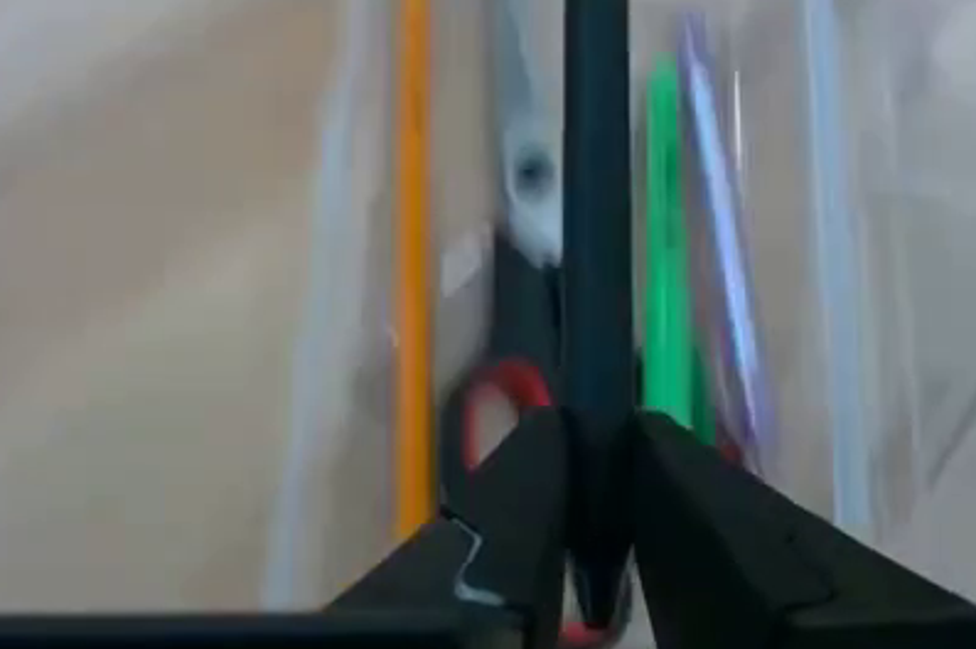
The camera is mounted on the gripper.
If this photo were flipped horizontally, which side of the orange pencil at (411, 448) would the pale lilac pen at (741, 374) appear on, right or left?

left

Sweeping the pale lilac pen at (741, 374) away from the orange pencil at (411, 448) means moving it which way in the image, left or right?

right

